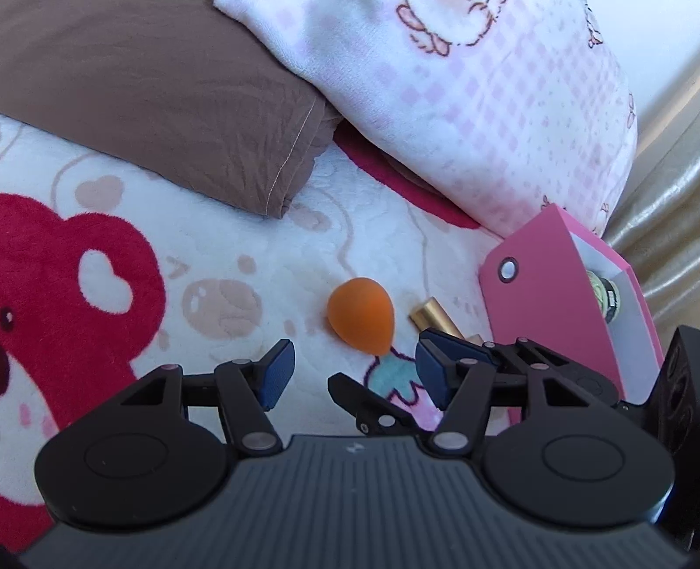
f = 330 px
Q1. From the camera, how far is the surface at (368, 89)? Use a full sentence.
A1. From the look of it, the surface at (368, 89) is 19.2 centimetres from the camera.

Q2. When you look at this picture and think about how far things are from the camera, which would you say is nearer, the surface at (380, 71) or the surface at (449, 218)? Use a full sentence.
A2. Checking the surface at (380, 71) against the surface at (449, 218), the one with less depth is the surface at (380, 71).

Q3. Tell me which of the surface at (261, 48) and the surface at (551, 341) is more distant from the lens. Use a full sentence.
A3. Between the surface at (261, 48) and the surface at (551, 341), the one lying at greater depth is the surface at (551, 341).

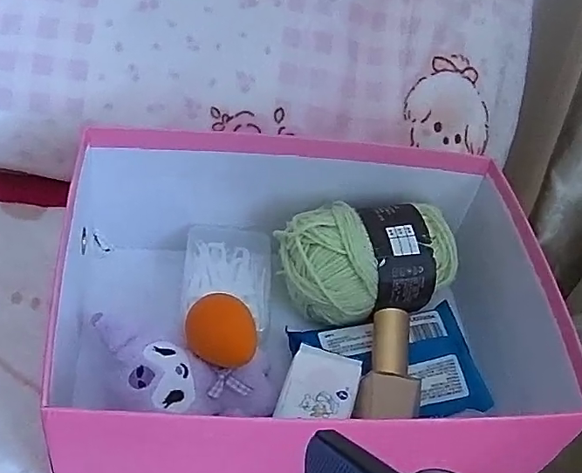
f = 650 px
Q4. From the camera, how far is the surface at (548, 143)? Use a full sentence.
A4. From the look of it, the surface at (548, 143) is 69.2 centimetres from the camera.

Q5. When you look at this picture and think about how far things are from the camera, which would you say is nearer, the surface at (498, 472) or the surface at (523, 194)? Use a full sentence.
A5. Checking the surface at (498, 472) against the surface at (523, 194), the one with less depth is the surface at (498, 472).

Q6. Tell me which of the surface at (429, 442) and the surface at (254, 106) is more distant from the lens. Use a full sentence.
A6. Between the surface at (429, 442) and the surface at (254, 106), the one lying at greater depth is the surface at (254, 106).

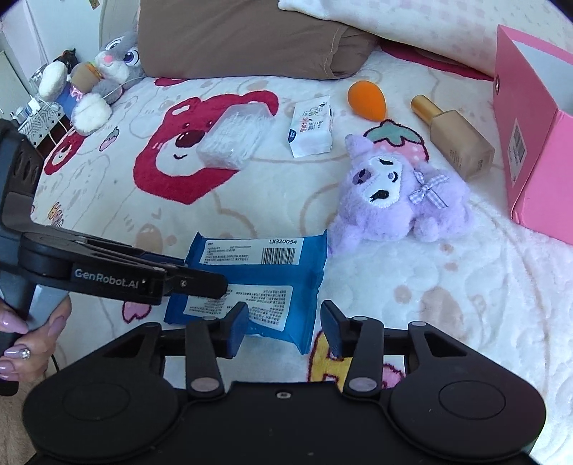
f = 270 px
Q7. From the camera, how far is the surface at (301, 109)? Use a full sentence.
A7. From the look of it, the surface at (301, 109) is 27.3 centimetres from the camera.

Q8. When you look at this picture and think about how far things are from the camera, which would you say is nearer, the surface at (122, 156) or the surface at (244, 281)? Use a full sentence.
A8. Checking the surface at (122, 156) against the surface at (244, 281), the one with less depth is the surface at (244, 281).

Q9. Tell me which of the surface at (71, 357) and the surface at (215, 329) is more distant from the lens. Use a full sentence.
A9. Between the surface at (71, 357) and the surface at (215, 329), the one lying at greater depth is the surface at (71, 357).

